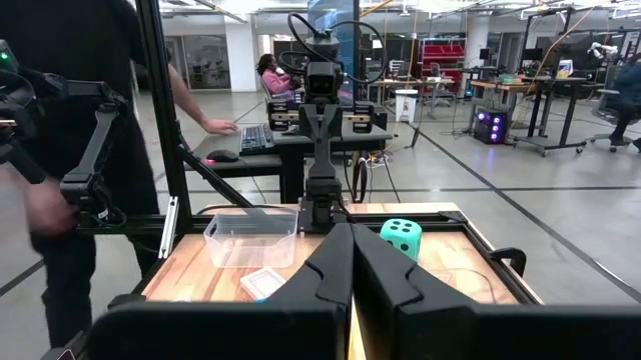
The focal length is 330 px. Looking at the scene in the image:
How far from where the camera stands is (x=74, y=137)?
0.824m

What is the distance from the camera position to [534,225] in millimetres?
2524

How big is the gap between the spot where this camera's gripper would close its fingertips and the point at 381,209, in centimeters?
87.1

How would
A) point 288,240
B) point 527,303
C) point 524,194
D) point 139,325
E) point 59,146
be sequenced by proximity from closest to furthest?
point 139,325, point 527,303, point 288,240, point 59,146, point 524,194

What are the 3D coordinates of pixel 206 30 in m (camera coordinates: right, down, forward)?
(-1.760, -2.333, 4.998)

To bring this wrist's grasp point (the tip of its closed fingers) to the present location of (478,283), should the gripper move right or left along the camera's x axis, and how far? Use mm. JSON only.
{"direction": "right", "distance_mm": 305}

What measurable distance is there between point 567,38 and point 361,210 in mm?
4930

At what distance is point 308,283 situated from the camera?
6.6 cm

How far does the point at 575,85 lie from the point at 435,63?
1.893 metres

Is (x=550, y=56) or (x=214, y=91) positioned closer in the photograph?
(x=550, y=56)

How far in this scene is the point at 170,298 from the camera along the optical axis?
0.617 metres

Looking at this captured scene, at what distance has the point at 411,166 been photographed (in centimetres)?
383.7

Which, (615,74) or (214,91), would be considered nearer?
(615,74)

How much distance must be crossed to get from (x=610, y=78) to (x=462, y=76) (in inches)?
73.17

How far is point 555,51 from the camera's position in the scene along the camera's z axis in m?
3.979

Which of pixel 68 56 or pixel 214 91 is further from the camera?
pixel 214 91

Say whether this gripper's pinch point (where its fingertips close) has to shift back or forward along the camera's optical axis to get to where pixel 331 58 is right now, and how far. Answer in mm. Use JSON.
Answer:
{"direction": "forward", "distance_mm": 470}

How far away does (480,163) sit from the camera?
12.730 feet

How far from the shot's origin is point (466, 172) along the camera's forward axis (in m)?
3.616

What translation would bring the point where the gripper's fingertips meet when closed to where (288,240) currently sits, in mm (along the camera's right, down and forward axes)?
(-82, 113, 620)

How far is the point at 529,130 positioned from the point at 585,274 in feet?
10.397

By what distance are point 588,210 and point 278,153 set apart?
2.862 m

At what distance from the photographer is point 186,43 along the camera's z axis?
5.048 meters

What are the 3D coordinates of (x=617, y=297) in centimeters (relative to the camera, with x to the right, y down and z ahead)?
(163.0, 63.8, 178.2)

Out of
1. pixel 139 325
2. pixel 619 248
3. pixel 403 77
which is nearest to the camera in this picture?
pixel 139 325

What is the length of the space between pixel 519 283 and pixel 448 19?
5320 mm

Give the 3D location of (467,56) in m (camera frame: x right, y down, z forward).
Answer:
(2.308, -1.980, 5.121)
